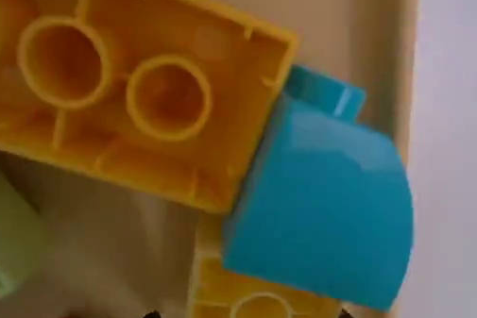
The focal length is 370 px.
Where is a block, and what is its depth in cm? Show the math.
Position in the image: (318, 225)
Endpoints: (304, 289), (356, 89)
Size in the image = sqrt((356 - 304)^2 + (289 - 89)^2) = 207 px
Physical size ≈ 3.4 cm
Depth = focal length * physical size / size in the image = 370 * 3.4 / 207 = 6.1 cm
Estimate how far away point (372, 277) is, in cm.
6.4
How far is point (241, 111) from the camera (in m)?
0.061
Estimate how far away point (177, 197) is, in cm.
6.4
